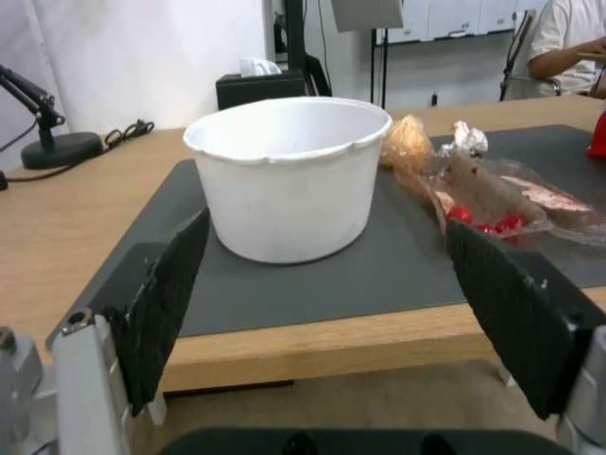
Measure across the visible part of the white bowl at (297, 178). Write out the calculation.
True span: about 17.5 cm
Edges: (204, 192), (376, 167)
Apparent span = sqrt((376 - 204)^2 + (192 - 167)^2) = 174 px
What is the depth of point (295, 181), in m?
0.27
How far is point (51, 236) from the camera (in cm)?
40.0
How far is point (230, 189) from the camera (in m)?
0.28
